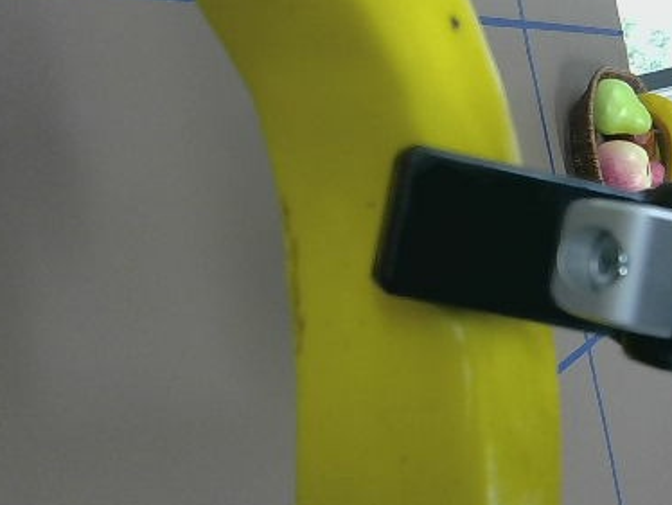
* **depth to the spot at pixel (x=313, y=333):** 15.0 cm.
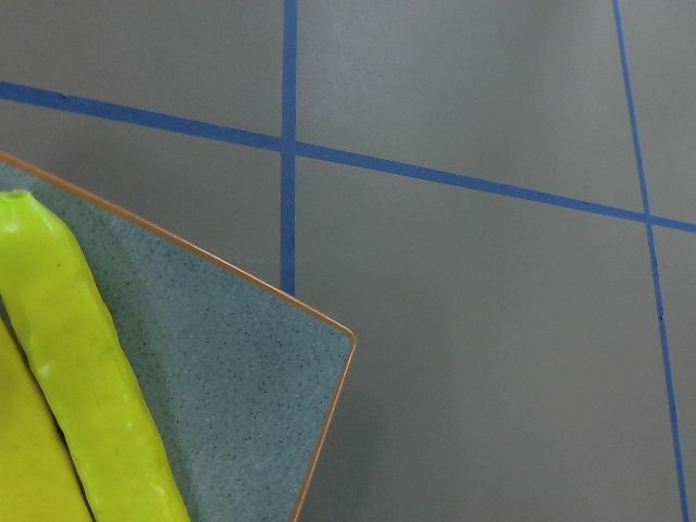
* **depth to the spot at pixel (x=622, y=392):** 46.1 cm.
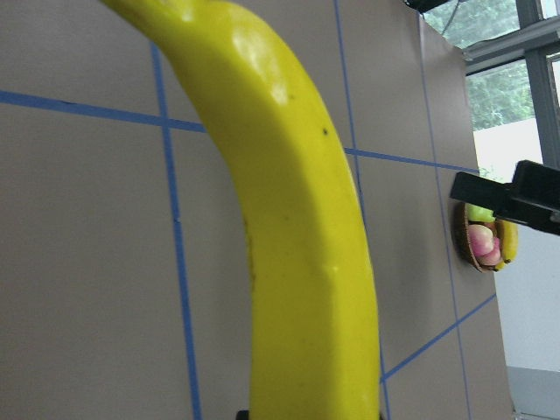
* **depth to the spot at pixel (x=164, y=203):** 41.6 cm.
